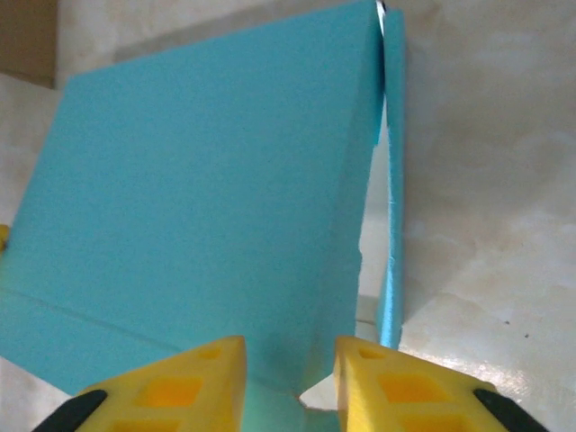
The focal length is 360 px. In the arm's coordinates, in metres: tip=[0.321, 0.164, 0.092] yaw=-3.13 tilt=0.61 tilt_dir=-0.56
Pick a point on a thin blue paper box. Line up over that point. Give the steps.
Thin blue paper box: pixel (191, 211)
Spot straight below the gripper: (301, 344)
Gap right in the picture ≈ -0.055 m
Gap up in the picture ≈ 0.033 m
Picture right, in the arm's axes = (cos(yaw), sin(yaw)) = (cos(-3.13), sin(-3.13)) = (-1.000, -0.012)
Picture up, in the arm's axes = (-sin(yaw), cos(yaw)) = (0.012, -1.000)
Move = gap right × picture right + gap up × picture up = -0.055 × (-1.000, -0.012) + 0.033 × (0.012, -1.000) = (0.055, -0.032) m
Goal = tip + move = (0.321, 0.164) + (0.055, -0.032) = (0.376, 0.132) m
Length of the move = √(0.055² + (-0.032)²) = 0.064 m
Already lined up (within 0.02 m)? 0.064 ≥ 0.02, so no
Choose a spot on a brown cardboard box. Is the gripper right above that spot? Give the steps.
Brown cardboard box: pixel (29, 22)
Spot straight below the gripper: (301, 344)
Gap right in the picture ≈ -0.241 m
Gap up in the picture ≈ 0.151 m
Picture right, in the arm's axes = (cos(yaw), sin(yaw)) = (cos(-3.13), sin(-3.13)) = (-1.000, -0.012)
Picture up, in the arm's axes = (-sin(yaw), cos(yaw)) = (0.012, -1.000)
Move = gap right × picture right + gap up × picture up = -0.241 × (-1.000, -0.012) + 0.151 × (0.012, -1.000) = (0.243, -0.148) m
Goal = tip + move = (0.321, 0.164) + (0.243, -0.148) = (0.564, 0.016) m
Length of the move = √(0.243² + (-0.148)²) = 0.285 m
Lined up (within 0.02 m)? 0.285 ≥ 0.02, so no
